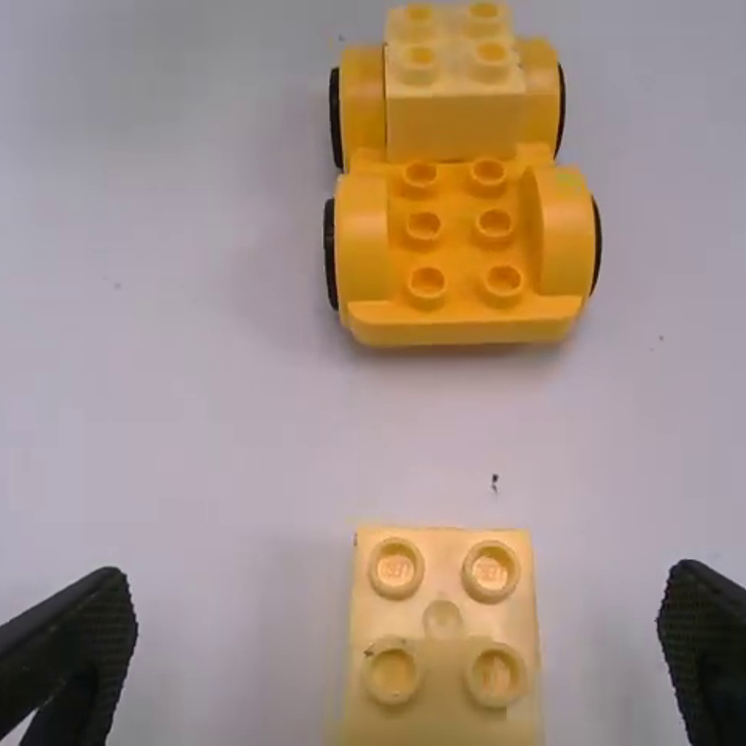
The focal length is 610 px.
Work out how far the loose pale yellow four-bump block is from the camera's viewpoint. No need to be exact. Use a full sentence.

The image puts the loose pale yellow four-bump block at a depth of 10 cm.

